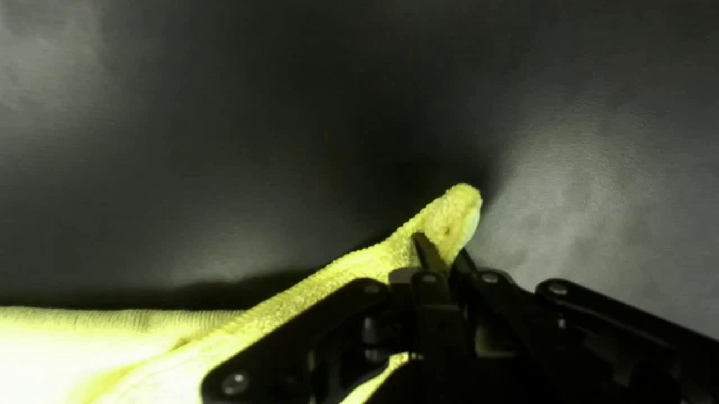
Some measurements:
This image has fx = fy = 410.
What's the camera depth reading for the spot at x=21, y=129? Somewhere near 16 cm.
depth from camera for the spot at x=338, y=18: Looks like 15 cm.
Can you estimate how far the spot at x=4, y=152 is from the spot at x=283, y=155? Approximately 11 cm.
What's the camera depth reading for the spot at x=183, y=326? 18 cm.
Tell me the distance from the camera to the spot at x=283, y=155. Maybe 16 cm.
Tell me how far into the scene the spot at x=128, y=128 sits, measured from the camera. I'd estimate 16 cm.
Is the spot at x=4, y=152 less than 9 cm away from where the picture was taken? no
